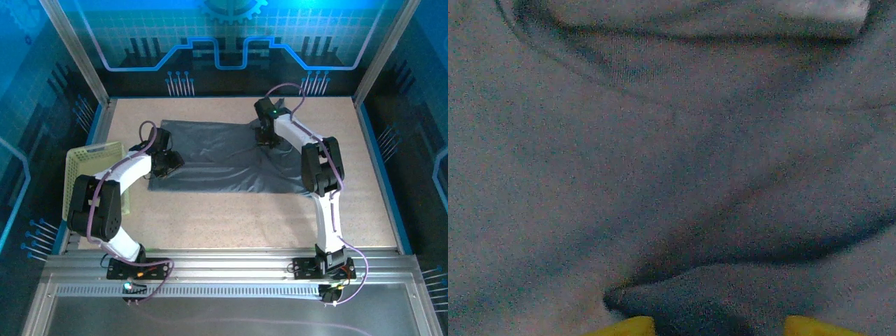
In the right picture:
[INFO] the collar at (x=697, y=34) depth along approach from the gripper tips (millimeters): 61
